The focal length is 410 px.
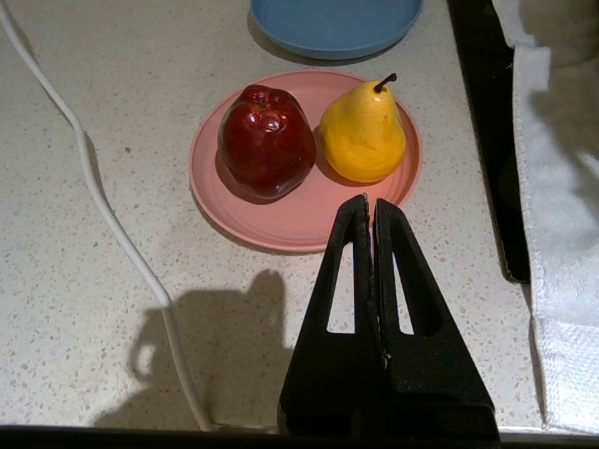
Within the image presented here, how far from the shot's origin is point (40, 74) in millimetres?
459

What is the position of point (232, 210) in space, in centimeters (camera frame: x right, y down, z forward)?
(-5.4, -1.2, 34.0)

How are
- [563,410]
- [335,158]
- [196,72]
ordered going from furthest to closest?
[196,72], [335,158], [563,410]

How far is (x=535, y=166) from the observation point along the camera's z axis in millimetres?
317

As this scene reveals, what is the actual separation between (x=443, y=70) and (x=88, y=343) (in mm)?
398

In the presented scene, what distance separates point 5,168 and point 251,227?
0.250m

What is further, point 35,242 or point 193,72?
point 193,72

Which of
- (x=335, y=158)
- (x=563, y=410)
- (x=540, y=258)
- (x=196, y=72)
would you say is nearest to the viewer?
(x=563, y=410)

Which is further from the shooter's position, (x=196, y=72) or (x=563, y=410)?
(x=196, y=72)

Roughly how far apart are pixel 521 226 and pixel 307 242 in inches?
6.52

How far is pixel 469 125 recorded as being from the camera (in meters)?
0.364

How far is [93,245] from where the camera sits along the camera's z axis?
0.343m

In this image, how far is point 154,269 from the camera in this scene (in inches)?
12.83

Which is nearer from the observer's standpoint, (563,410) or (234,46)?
(563,410)

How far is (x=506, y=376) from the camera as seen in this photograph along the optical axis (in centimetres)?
25.7

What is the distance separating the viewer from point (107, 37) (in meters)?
0.484

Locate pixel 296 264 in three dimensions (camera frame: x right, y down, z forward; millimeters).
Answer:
(-1, 31, 317)

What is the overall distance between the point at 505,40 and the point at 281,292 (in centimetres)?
34.0

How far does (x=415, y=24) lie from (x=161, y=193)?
1.084 feet

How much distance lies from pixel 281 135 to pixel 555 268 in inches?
8.62

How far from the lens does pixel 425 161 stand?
1.144ft

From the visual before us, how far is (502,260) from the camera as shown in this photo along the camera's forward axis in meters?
0.296

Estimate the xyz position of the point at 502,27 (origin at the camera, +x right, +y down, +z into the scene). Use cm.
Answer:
(21.5, -20.9, 41.6)
